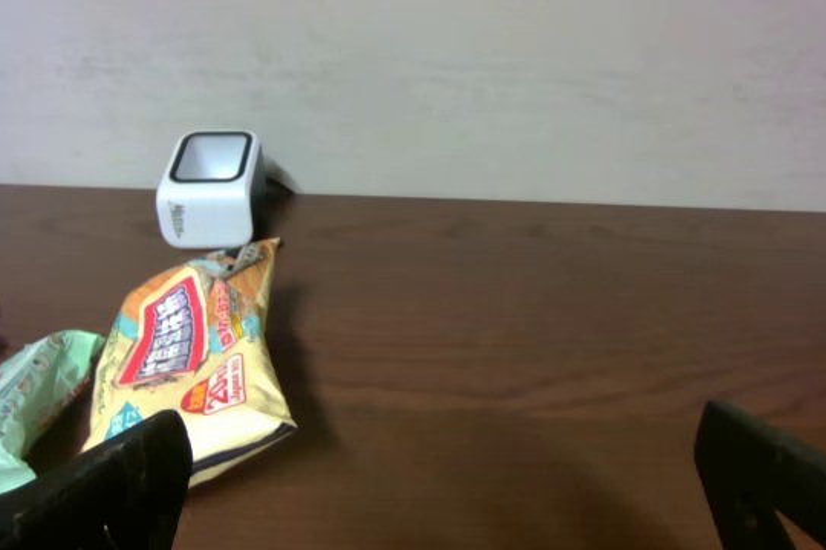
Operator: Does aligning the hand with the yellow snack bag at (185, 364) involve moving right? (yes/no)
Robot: no
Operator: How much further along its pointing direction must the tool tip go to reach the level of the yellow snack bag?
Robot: Estimated 0.157 metres.
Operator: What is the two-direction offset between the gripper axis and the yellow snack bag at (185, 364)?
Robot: It's 0.140 metres left and 0.090 metres down in the gripper's frame.
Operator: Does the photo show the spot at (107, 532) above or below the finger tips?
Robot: In the photo, the spot at (107, 532) is below the finger tips.
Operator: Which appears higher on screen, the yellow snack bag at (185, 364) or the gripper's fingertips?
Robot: In the photo, the yellow snack bag at (185, 364) appears higher than the gripper's fingertips.
